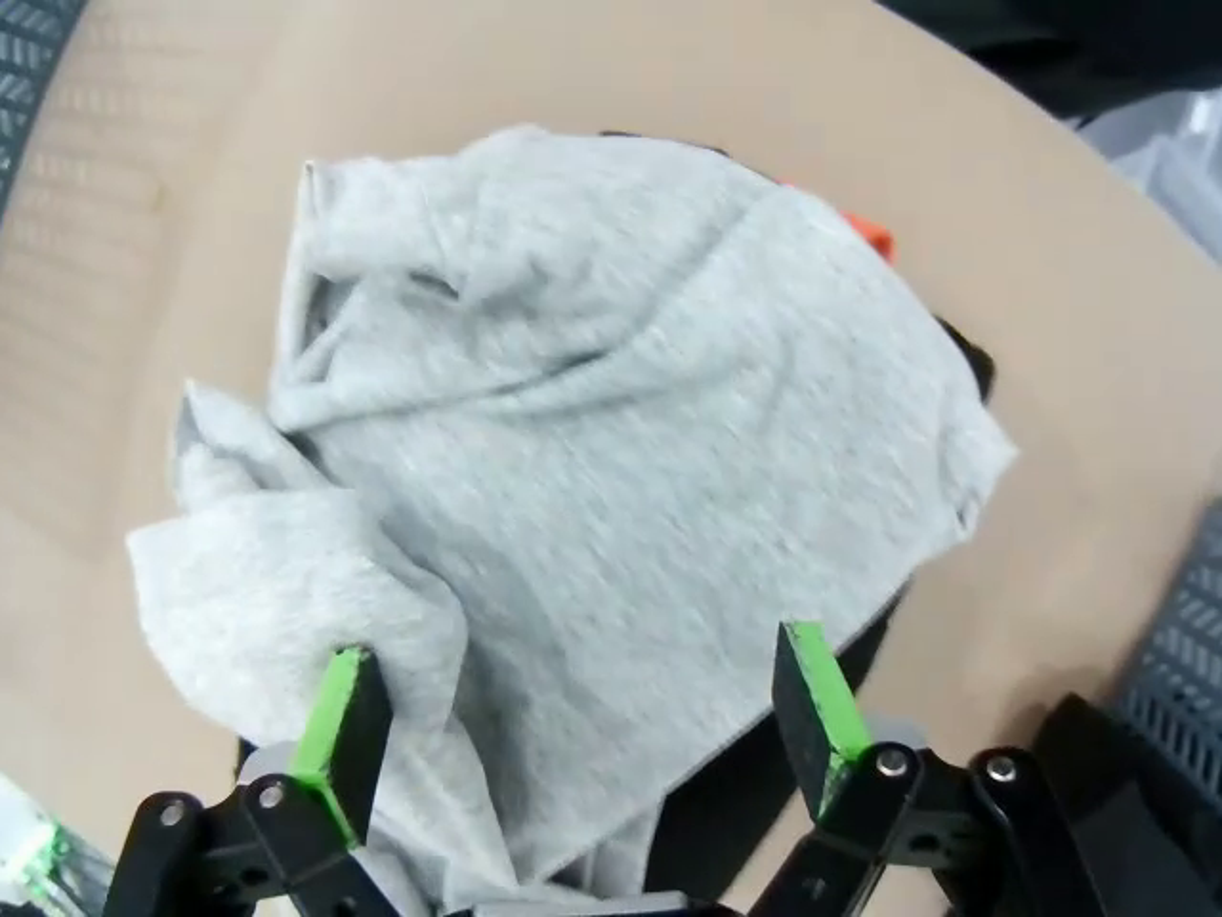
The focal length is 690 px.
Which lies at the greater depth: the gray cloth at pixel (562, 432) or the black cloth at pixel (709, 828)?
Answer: the black cloth
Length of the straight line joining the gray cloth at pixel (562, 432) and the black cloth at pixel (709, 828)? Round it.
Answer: 13 cm
